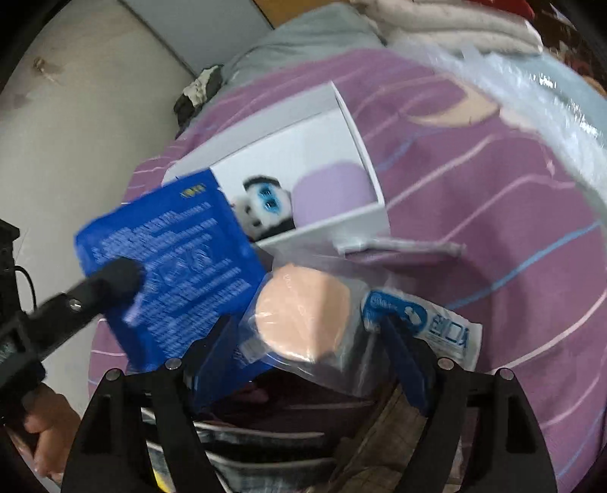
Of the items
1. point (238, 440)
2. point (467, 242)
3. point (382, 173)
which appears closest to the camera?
point (238, 440)

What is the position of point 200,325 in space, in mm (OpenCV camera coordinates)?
(-58, 38, 112)

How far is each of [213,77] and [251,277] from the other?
93.1 cm

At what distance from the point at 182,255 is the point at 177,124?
2.890 feet

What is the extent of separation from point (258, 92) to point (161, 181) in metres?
0.210

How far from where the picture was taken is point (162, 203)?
0.360 feet

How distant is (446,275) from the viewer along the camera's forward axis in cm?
11.5

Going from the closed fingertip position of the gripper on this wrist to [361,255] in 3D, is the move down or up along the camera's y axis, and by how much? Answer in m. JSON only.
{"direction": "up", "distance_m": 0.036}

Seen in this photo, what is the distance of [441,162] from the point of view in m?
0.135

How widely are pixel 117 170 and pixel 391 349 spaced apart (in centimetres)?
72.2

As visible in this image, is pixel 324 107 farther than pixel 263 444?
Yes

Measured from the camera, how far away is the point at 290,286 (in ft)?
0.407

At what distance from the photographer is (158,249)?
0.346 feet

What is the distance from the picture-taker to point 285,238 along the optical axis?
0.141m

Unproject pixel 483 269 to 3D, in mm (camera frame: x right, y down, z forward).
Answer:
(96, 8, 101)

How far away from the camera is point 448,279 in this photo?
0.113 metres

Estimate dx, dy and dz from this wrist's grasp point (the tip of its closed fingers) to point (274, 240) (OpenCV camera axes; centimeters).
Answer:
(-2.2, -4.5, 1.4)

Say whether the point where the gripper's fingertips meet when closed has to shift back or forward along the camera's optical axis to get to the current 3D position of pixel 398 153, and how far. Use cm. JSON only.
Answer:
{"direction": "forward", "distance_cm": 3.7}

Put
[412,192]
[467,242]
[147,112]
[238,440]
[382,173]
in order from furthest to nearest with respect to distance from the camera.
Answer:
[147,112] → [382,173] → [412,192] → [467,242] → [238,440]

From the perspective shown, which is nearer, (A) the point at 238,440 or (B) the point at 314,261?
(A) the point at 238,440

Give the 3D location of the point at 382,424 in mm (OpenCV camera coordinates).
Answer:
(38, 89, 93)

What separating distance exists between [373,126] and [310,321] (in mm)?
187

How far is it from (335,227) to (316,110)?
0.626 ft

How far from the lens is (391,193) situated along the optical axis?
0.159m

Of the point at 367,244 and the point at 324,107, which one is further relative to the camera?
the point at 324,107

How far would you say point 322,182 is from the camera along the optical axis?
0.560ft

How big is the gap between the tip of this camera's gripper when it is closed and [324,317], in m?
0.016
